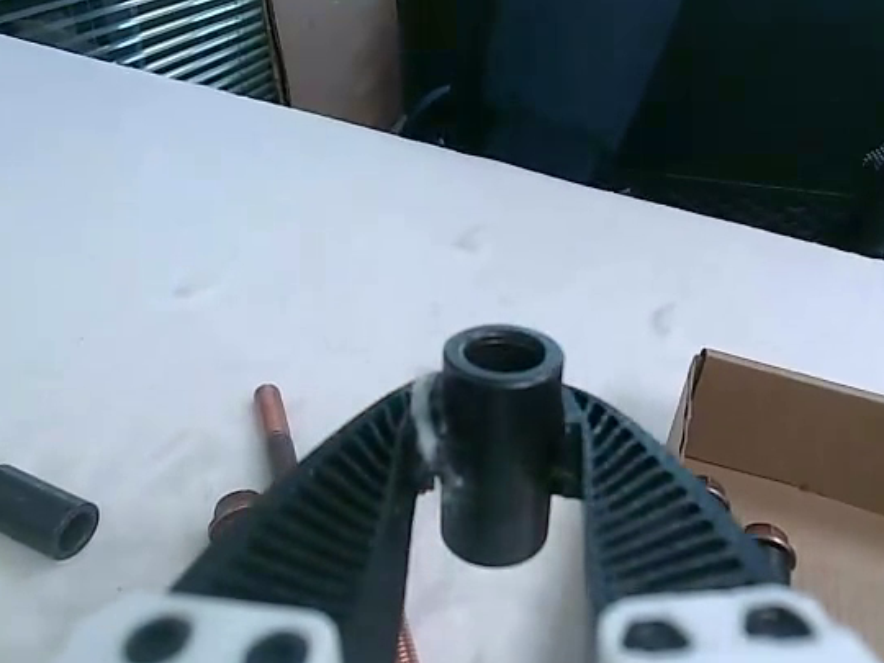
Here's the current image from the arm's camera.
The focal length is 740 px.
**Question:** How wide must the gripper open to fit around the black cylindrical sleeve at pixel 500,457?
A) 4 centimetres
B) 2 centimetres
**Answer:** B

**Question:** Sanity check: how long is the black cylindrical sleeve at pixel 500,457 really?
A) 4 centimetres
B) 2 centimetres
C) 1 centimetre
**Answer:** A

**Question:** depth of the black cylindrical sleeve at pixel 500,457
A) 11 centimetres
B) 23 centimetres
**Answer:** A

